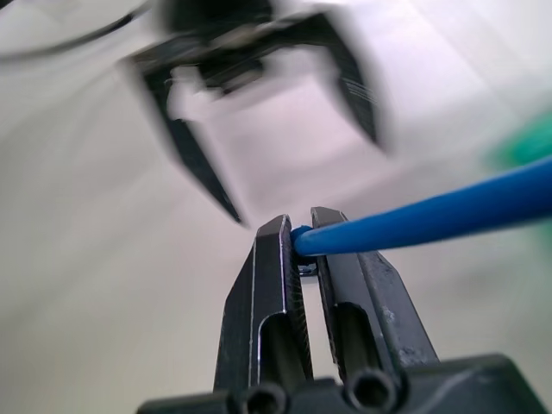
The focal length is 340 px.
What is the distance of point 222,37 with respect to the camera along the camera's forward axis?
0.501 feet

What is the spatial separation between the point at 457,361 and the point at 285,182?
155 millimetres

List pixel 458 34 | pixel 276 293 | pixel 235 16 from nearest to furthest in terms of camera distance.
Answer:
1. pixel 276 293
2. pixel 235 16
3. pixel 458 34

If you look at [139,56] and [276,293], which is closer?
[276,293]

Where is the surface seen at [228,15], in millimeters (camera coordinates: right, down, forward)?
(-19, -85, 151)

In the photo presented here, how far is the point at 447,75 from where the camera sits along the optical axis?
0.224 meters

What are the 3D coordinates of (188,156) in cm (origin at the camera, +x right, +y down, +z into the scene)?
(-3.9, -2.4, 16.1)

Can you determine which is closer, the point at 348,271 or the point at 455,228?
the point at 455,228

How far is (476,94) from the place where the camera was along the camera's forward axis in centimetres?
21.8

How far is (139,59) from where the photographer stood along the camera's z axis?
0.154 metres

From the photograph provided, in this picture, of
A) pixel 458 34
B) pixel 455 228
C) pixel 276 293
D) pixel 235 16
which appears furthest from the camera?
pixel 458 34

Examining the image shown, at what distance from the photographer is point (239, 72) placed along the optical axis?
0.169 m

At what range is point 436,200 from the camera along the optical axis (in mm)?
49

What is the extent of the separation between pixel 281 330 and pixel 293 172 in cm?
14.4

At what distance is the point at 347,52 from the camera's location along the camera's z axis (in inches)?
6.32

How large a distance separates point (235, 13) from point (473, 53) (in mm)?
174

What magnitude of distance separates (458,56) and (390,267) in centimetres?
22.0

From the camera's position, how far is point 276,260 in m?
0.076

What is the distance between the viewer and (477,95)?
0.218 metres

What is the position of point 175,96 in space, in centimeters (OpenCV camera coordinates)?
(-4.6, -5.3, 16.1)

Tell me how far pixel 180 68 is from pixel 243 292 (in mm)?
127

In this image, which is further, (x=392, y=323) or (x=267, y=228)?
(x=267, y=228)
